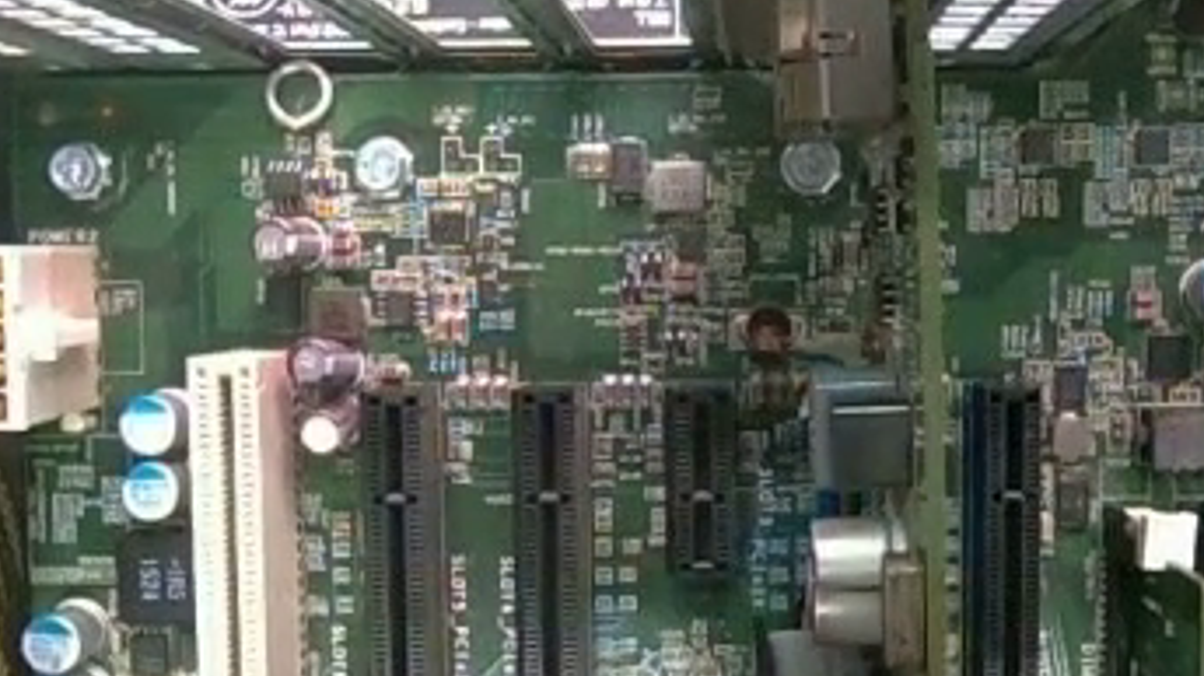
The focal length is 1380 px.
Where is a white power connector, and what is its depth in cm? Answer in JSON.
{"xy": [47, 285], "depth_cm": 17.4}
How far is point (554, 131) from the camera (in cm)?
18.9
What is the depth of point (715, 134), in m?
0.189
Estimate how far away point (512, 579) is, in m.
0.192
